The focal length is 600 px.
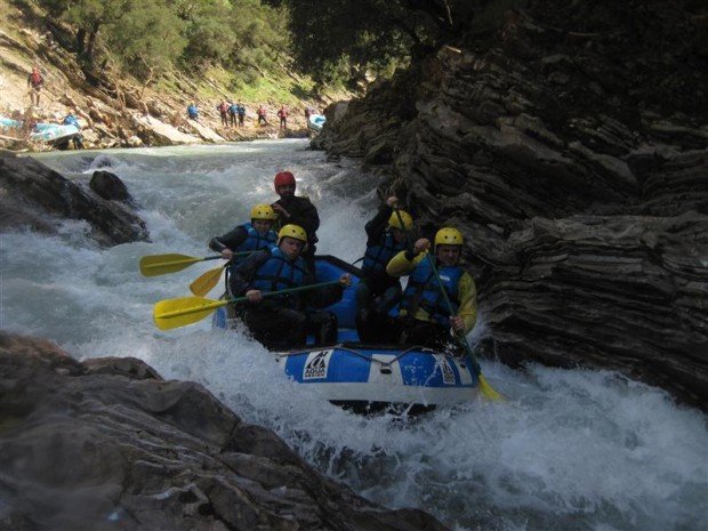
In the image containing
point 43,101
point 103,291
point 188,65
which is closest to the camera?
point 103,291

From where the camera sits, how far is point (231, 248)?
6543 mm

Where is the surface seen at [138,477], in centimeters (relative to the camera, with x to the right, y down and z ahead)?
(-86, 85, 239)

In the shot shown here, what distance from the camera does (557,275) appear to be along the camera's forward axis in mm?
5531

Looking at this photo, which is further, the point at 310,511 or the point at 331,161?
the point at 331,161

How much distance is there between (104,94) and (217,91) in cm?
1025

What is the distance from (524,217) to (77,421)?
5.54 meters

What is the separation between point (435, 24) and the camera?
39.7 feet

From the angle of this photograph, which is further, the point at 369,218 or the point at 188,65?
the point at 188,65

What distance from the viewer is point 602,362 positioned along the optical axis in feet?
17.2

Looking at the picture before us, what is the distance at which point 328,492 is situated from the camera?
3074 millimetres

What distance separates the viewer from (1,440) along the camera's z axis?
2.36 m

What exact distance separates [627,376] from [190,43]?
31541 mm

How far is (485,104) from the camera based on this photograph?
7.70 meters

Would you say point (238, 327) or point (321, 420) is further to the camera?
point (238, 327)

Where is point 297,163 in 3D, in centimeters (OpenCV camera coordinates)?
(-155, -278, 1641)

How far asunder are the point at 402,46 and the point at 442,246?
1216 cm

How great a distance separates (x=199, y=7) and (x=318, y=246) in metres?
27.5

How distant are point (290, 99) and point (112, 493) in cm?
3967

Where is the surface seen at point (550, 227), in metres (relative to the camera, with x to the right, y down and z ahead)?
(1.90, -0.36, 5.77)

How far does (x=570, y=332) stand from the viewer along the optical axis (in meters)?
5.46

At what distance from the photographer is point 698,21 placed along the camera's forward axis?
5.79m

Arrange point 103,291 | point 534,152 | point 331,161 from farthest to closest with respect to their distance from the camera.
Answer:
point 331,161 > point 103,291 > point 534,152
